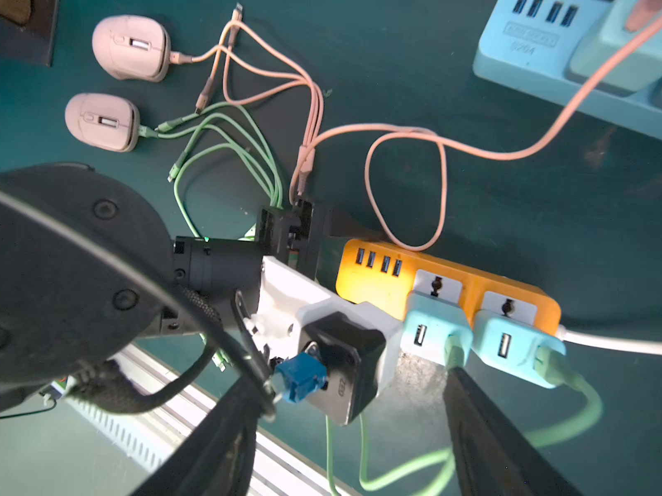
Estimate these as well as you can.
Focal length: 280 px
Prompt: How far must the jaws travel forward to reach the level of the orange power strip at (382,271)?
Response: Roughly 4.4 in.

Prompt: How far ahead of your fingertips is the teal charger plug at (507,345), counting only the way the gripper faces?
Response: Roughly 2.3 in.

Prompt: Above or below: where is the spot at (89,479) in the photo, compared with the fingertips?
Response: Below.

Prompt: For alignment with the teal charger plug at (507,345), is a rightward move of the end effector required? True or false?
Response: True.

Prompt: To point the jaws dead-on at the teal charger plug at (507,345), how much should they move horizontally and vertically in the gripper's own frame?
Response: Right 3.7 in / down 1.7 in.

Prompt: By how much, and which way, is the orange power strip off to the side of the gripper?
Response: Right 1.0 in.

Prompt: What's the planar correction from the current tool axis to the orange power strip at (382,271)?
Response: Right 1.0 in / down 1.1 in.

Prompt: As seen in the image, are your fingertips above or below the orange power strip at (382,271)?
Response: Below.

